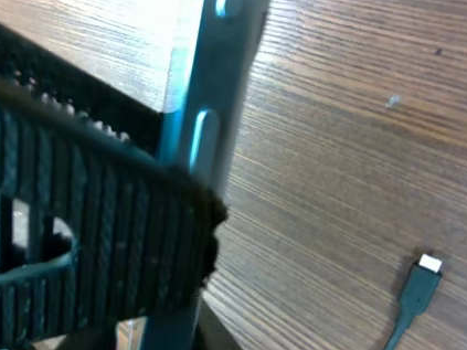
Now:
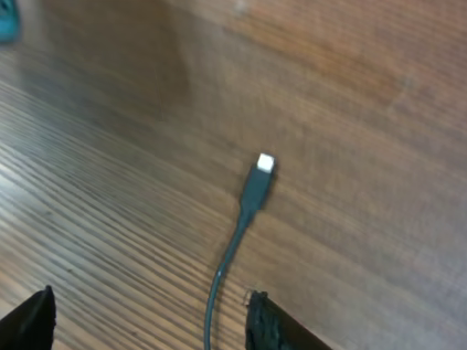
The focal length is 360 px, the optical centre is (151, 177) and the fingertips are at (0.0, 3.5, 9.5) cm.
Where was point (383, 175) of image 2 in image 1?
out of view
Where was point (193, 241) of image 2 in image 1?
[341, 332]
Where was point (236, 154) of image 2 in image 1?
[392, 247]
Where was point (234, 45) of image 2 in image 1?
[385, 136]
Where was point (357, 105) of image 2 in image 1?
out of view
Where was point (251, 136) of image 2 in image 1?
[409, 231]
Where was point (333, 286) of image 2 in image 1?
out of view
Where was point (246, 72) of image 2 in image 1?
[402, 162]
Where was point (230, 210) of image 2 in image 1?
[386, 306]
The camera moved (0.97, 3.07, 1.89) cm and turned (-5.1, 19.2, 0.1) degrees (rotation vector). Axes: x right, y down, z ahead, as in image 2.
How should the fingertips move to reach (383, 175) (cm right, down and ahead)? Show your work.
In image 1: out of view, so can't triangulate
Depth ≈ 17.8 cm
Right of the camera = (x − centre x) × depth ÷ focal length = (383 − 151) × 17.8 ÷ 360 = 11.5 cm
Down from the camera = (y − centre y) × depth ÷ focal length = (175 − 177) × 17.8 ÷ 360 = -0.1 cm
Offset = (right, down, depth) − fingertips = (11.5, -0.1, 17.8) − (0.0, 3.5, 9.5) = (11.5, -3.6, 8.3) cm
Would closing now pinch that exact spot? no
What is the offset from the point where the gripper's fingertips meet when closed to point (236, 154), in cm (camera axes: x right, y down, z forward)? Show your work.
In image 1: (392, 247)
Lens distortion: small
Without the rotation = (392, 247) rotated by (5.1, -19.2, -0.1) degrees = (243, 206)
Parallax in y = 206 − 154 = 52 px
Pixels from centre = 206 − 177 = 29 px
Depth = (focal length × move down − pixels from centre × move ahead) ÷ parallax = (360 × 3.07 − 29 × 1.89) ÷ 52 = (1105.2 − 54.81) ÷ 52 = 1050.39 ÷ 52 = 20.2 cm
Right of the camera = (x − centre x) × depth ÷ focal length = (236 − 151) × 20.2 ÷ 360 = 4.8 cm
Down from the camera = (y − centre y) × depth ÷ focal length = (154 − 177) × 20.2 ÷ 360 = -1.3 cm
Offset = (right, down, depth) − fingertips = (4.8, -1.3, 20.2) − (0.0, 3.5, 9.5) = (4.8, -4.8, 10.7) cm
Would closing now pinch that exact spot? no
